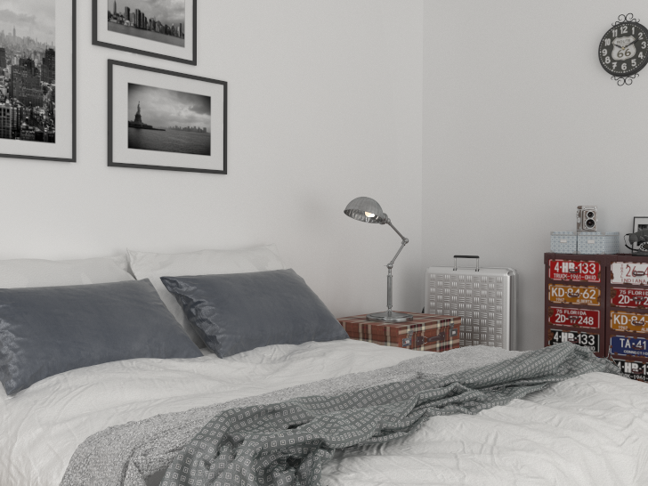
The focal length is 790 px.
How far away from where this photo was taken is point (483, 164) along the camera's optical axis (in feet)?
17.3

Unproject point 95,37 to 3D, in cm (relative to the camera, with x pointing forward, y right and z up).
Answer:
(356, -102, 92)

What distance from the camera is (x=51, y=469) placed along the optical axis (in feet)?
7.18

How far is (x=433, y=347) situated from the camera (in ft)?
14.6

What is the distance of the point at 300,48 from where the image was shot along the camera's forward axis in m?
4.60

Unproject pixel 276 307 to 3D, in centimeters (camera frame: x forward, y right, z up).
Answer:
(356, -21, -29)

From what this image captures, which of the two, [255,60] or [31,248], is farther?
[255,60]

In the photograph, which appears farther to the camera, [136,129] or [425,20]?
[425,20]

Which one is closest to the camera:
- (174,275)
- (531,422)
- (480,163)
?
(531,422)

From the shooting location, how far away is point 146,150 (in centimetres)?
379

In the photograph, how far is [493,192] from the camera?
5.24 meters

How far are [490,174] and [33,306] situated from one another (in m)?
3.32

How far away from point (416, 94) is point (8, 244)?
314cm

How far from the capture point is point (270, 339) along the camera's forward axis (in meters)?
3.47

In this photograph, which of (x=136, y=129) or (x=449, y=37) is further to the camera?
(x=449, y=37)

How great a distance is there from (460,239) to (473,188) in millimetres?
367

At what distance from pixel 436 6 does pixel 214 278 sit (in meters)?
2.97

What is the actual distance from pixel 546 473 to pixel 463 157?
360 centimetres

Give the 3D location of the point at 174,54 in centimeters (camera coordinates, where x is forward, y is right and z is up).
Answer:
(390, -74, 92)

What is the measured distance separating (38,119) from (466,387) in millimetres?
2102

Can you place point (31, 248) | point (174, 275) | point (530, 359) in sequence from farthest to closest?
point (174, 275) → point (31, 248) → point (530, 359)

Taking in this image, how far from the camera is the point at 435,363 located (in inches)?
115

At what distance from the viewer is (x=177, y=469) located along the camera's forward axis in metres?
1.86
